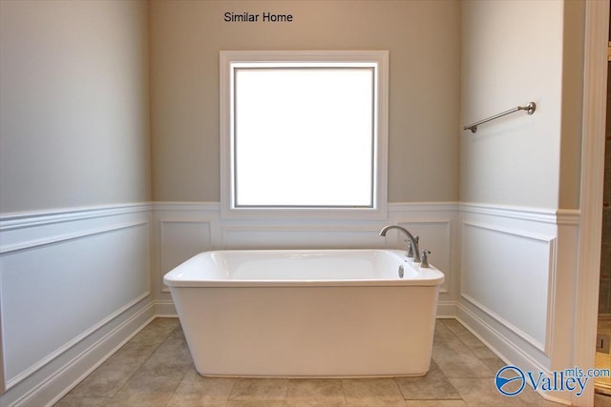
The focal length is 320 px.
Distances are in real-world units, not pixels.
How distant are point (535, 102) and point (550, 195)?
51 cm

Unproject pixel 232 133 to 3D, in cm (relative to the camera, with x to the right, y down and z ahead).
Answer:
(-59, -56, 262)

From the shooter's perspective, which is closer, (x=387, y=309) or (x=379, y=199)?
(x=387, y=309)

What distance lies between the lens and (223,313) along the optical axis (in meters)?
1.70

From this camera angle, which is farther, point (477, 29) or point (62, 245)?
point (477, 29)

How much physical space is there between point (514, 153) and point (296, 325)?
161 centimetres

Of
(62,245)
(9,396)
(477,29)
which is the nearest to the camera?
(9,396)

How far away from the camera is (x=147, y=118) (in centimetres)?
254

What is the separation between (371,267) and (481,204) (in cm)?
89

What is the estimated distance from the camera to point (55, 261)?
1.64 m

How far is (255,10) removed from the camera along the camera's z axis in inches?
98.6

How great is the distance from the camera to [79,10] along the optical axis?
181cm

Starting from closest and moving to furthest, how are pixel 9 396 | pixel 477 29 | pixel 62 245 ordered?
pixel 9 396
pixel 62 245
pixel 477 29

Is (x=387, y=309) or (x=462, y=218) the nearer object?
(x=387, y=309)

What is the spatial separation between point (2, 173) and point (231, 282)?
1.08m

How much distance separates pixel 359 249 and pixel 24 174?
207cm

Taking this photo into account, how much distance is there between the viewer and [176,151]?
8.52 feet

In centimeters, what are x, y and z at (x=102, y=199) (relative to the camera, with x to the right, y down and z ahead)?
(-126, -2, 202)

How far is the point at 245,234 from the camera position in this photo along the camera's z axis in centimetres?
262

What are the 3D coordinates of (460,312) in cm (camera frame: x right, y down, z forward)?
(123, 86, 257)

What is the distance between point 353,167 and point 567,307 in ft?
5.42

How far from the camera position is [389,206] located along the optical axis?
2.59 m

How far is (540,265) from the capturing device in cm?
170
